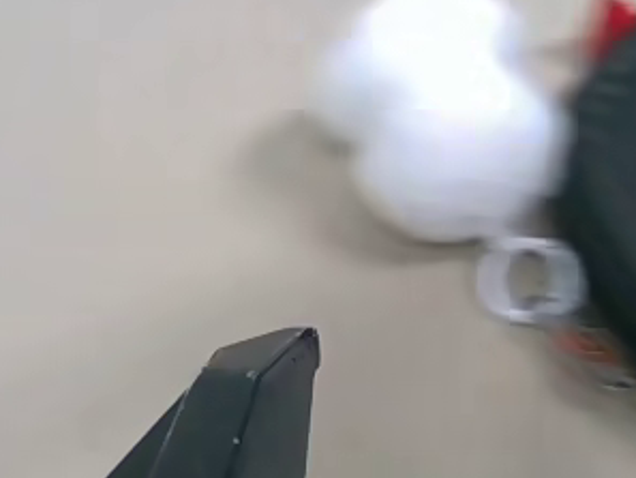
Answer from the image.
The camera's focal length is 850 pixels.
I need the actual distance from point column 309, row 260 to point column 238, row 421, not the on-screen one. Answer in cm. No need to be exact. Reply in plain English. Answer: Point column 309, row 260 and point column 238, row 421 are 11 centimetres apart.
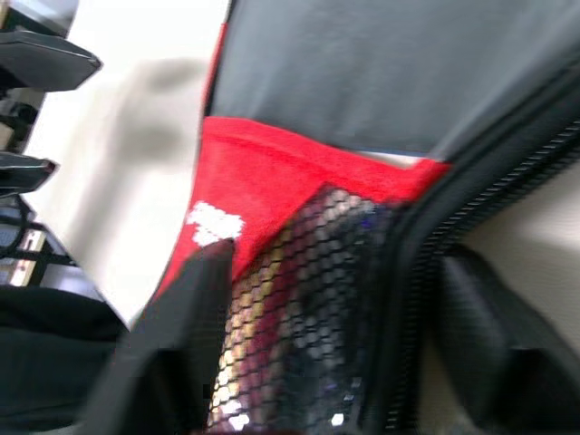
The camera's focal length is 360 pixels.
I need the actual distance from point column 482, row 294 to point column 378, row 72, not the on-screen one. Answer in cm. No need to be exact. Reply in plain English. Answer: Point column 482, row 294 and point column 378, row 72 are 7 centimetres apart.
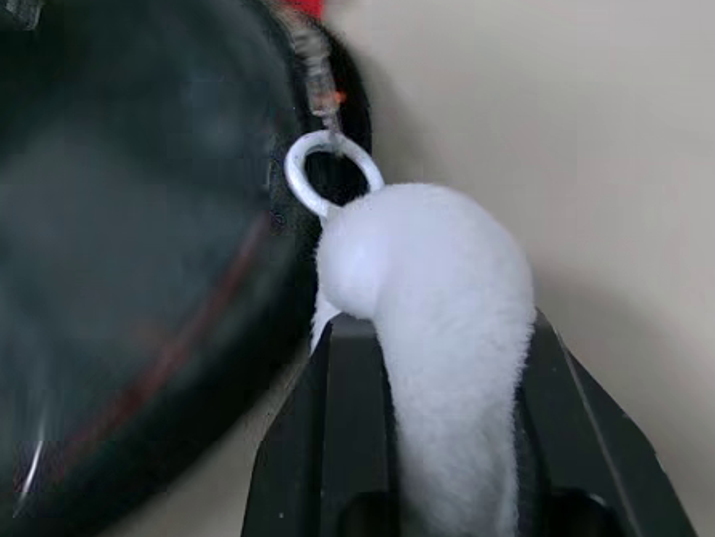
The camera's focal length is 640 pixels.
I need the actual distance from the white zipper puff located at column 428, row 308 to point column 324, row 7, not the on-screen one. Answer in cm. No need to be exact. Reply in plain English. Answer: The white zipper puff located at column 428, row 308 and point column 324, row 7 are 12 centimetres apart.
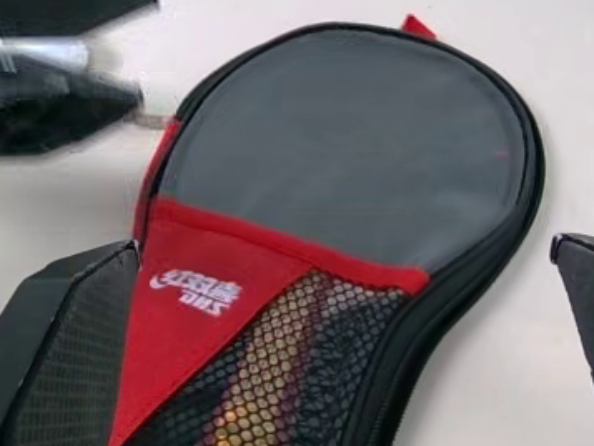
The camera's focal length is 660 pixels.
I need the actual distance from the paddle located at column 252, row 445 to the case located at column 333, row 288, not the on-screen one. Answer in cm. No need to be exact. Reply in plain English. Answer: The paddle located at column 252, row 445 and the case located at column 333, row 288 are 7 centimetres apart.
